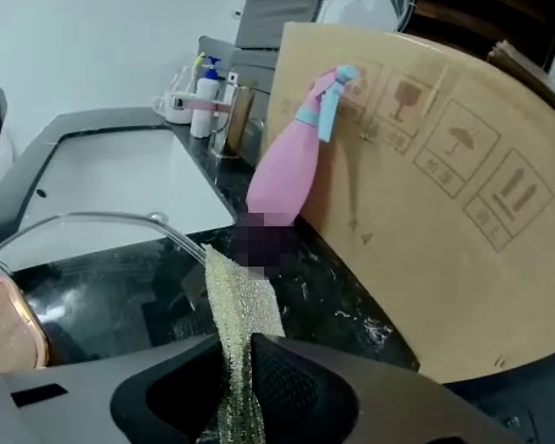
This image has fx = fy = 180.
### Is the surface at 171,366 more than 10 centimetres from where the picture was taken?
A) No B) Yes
A

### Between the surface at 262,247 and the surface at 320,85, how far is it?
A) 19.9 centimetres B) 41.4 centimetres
A

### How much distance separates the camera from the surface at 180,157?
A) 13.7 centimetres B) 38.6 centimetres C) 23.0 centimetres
B

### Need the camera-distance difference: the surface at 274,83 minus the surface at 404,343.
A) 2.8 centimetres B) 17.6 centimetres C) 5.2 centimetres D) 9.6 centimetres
D

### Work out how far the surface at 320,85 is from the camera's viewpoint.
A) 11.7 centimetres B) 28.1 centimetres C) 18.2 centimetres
C

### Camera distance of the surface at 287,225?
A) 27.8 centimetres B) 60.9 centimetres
A

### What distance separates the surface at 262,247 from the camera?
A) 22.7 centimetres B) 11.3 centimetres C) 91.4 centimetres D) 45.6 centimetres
A

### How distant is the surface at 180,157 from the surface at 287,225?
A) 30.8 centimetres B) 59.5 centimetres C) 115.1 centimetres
A

